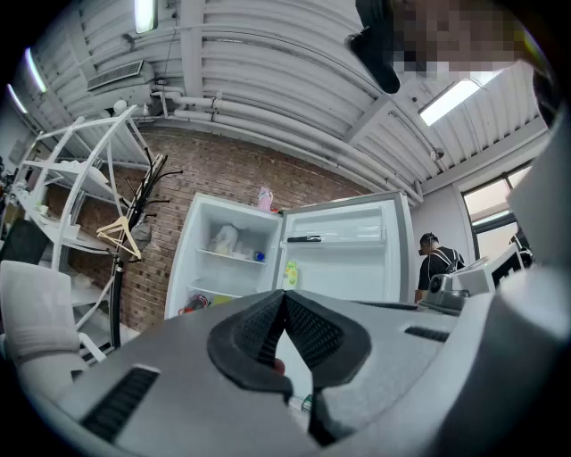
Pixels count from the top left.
- deeper of pixel (193,281) and pixel (341,115): pixel (341,115)
- camera-to-pixel (288,165) distance: 1.63 metres
- pixel (194,142) range from camera: 1.29 metres
- pixel (200,220) distance to camera: 0.66 metres
- closer to camera (pixel (222,145) vs pixel (197,270)): pixel (197,270)
- line length pixel (197,270) to pixel (200,220): 0.34 metres
